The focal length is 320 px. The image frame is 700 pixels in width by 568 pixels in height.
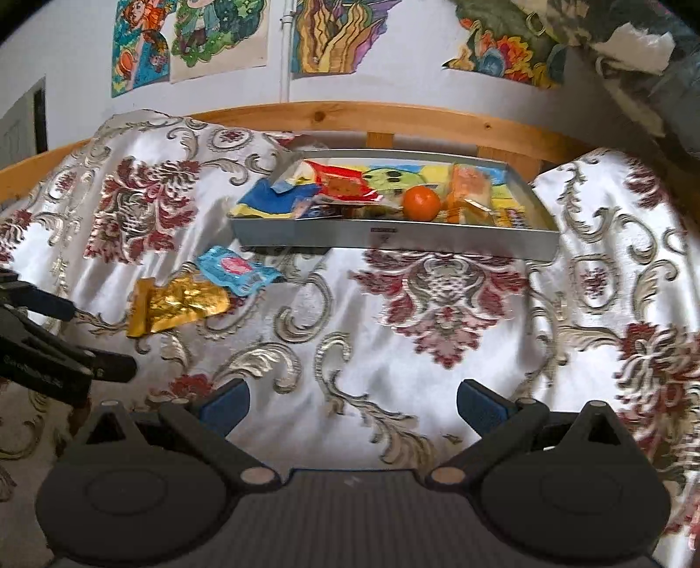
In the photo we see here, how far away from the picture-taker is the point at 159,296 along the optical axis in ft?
0.885

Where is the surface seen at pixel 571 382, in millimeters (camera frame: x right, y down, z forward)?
(165, 61, 201)

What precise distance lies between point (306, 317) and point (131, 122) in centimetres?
43.6

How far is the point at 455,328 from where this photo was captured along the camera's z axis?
264 mm

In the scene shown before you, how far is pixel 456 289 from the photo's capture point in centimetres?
28.0

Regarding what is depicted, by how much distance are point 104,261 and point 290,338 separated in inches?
8.72

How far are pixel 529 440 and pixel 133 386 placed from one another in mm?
265

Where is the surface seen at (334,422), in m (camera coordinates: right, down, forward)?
(-0.013, 0.081, 0.207)

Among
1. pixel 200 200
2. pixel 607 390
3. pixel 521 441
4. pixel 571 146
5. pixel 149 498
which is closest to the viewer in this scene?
pixel 149 498

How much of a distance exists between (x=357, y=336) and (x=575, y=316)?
20.3 cm

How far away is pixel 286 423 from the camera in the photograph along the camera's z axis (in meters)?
0.207

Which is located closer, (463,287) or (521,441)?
(521,441)

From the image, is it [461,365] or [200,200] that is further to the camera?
[200,200]

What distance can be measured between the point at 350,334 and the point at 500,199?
31.6 cm

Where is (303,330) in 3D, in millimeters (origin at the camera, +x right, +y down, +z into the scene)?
(-41, 23, 261)

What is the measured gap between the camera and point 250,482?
0.173ft

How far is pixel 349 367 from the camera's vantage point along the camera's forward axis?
245 mm

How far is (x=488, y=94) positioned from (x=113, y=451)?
661 millimetres

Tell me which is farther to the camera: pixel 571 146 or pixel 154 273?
pixel 571 146

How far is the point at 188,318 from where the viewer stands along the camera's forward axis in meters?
0.272

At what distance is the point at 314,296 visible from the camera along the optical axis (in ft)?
0.920

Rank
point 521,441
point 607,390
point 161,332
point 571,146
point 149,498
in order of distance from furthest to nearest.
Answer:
point 571,146, point 161,332, point 607,390, point 521,441, point 149,498

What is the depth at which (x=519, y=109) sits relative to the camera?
467mm
